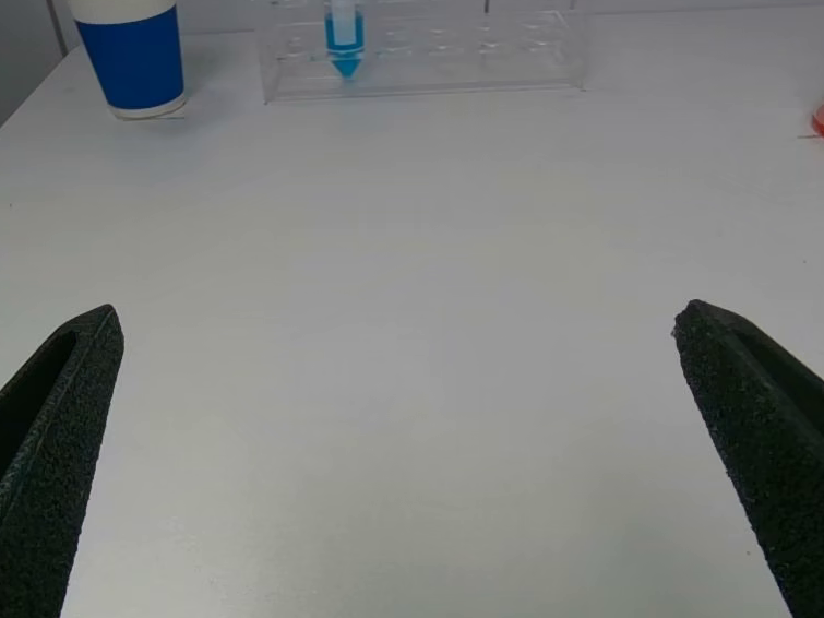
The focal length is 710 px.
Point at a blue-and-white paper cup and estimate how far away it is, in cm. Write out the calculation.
Pixel: (128, 24)
Edges: (88, 50), (178, 28)
Apparent size = sqrt((178 - 88)^2 + (50 - 28)^2) = 93 px
Actual size ≈ 6.4 cm
Distance from the camera = focal length * actual size / apparent size = 710 * 6.4 / 93 = 48.9 cm
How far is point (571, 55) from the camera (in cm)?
53.8
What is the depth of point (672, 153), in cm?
43.7
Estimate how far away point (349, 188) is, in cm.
42.5
